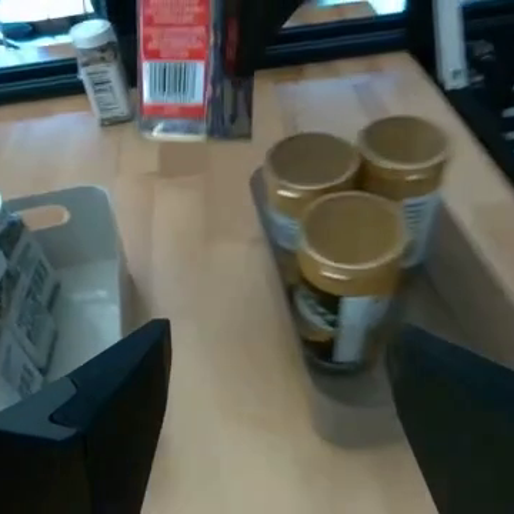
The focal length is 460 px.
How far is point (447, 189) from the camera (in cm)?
42.9
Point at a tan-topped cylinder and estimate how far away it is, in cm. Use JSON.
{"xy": [354, 240], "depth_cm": 24.4}
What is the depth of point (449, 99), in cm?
52.3
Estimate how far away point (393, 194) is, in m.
0.292
